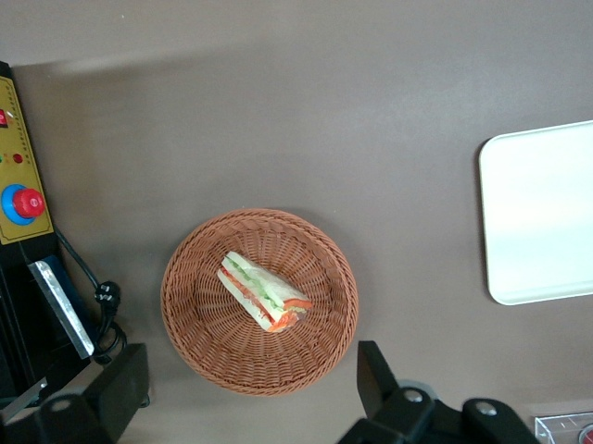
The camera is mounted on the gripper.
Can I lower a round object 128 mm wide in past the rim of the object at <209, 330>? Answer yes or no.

Yes

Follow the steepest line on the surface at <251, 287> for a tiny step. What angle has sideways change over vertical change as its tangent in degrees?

44 degrees

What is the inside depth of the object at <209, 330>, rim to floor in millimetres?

50 mm

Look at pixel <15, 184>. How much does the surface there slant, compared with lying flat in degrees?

90 degrees

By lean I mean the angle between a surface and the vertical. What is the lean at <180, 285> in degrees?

29 degrees

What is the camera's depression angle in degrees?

81 degrees

